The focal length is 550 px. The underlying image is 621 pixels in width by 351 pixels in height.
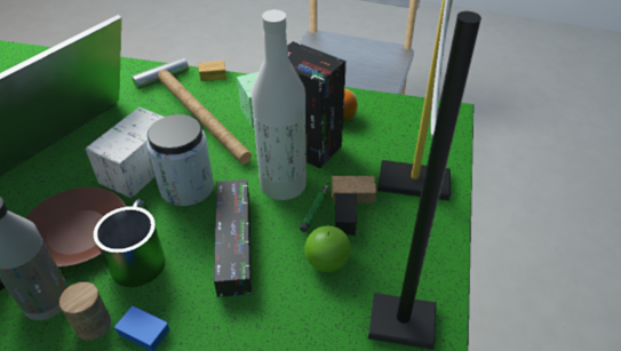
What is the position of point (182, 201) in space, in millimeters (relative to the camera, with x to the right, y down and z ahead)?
(-198, 41, 861)

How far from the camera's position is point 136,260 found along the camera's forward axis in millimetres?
731

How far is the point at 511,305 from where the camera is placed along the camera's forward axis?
5.959ft

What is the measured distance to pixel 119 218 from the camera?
771mm

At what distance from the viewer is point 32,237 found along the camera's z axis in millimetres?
658

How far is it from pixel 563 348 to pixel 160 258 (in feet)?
4.72

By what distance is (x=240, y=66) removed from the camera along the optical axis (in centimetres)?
283.4

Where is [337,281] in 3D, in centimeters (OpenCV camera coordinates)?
(3.9, 15.0, 77.0)

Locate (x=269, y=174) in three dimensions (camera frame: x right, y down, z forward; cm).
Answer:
(-6.2, -0.2, 84.9)

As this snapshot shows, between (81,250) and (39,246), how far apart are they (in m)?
0.14

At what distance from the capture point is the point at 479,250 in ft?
6.50

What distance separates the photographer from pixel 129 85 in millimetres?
1107

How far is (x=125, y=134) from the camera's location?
881mm

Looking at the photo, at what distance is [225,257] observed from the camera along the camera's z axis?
0.76 m

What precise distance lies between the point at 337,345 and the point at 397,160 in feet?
1.20
